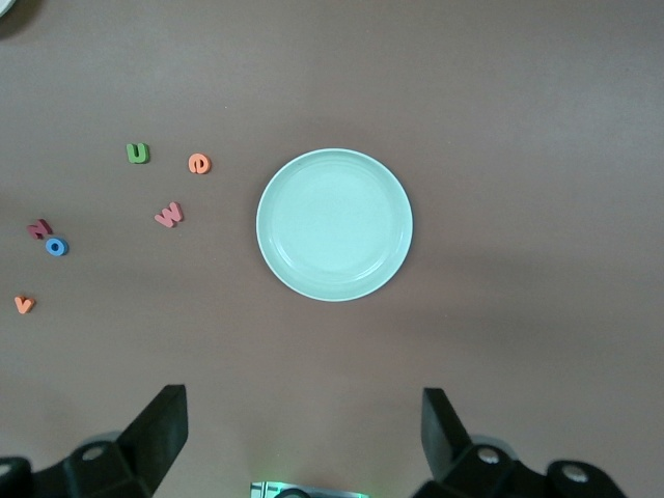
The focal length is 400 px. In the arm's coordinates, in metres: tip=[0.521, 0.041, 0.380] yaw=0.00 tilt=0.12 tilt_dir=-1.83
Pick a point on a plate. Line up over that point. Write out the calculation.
Plate: pixel (335, 215)
Where the gripper would land: (332, 228)
Offset right in the image ≈ 0.005 m
Offset up in the image ≈ 0.018 m
Image right, in the arm's axes = (cos(yaw), sin(yaw)) = (cos(0.00), sin(0.00)) = (1.000, 0.000)
Image up, in the arm's axes = (-sin(yaw), cos(yaw)) = (0.000, 1.000)
Move = offset right × image right + offset up × image up = 0.005 × (1.000, 0.000) + 0.018 × (0.000, 1.000) = (0.005, 0.018) m
Target = tip + move = (0.521, 0.041) + (0.005, 0.018) = (0.526, 0.059) m
Distance to move = √(0.005² + 0.018²) = 0.019 m
Lined up before the move (within 0.02 m)? 0.019 < 0.02, so yes
